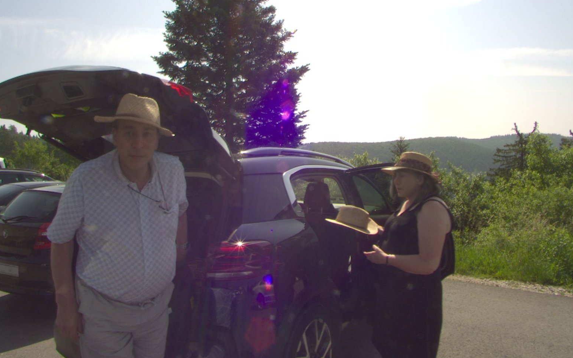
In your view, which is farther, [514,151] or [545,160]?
[514,151]

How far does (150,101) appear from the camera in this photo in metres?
1.39

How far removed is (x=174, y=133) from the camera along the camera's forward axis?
1.67m

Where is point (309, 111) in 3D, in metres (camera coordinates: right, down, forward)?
(0.81, -2.36, 13.43)

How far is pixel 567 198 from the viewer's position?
1045 centimetres

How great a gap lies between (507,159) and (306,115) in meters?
51.4

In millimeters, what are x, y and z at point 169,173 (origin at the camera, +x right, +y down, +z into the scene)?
(-496, -21, 1530)

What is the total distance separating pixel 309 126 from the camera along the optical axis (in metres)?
13.7

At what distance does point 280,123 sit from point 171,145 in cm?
1102

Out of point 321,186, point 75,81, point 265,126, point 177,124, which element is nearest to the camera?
point 75,81

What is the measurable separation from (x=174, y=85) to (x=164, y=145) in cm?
26

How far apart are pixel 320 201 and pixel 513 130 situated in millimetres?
59660

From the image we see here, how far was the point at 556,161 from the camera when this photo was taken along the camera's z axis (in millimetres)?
14098

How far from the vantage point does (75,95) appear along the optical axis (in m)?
1.57

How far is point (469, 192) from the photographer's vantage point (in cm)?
1886

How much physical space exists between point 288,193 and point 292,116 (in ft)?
34.3

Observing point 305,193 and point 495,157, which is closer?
point 305,193

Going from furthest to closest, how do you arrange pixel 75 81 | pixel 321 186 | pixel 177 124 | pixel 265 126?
pixel 265 126 → pixel 321 186 → pixel 177 124 → pixel 75 81

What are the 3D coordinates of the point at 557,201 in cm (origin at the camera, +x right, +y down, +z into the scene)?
(827, 66, 1148)

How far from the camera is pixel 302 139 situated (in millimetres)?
14393

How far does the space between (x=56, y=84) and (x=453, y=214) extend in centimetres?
193

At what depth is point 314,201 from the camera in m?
3.39

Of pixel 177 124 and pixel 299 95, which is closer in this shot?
pixel 177 124
